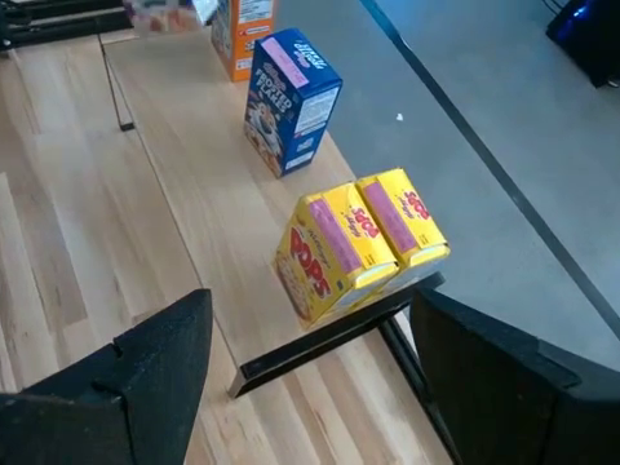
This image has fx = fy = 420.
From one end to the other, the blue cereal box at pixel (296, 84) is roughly 13.2 cm.
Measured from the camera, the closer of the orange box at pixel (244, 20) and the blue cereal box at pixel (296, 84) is the blue cereal box.
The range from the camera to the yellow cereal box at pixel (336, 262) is 28.0 cm.
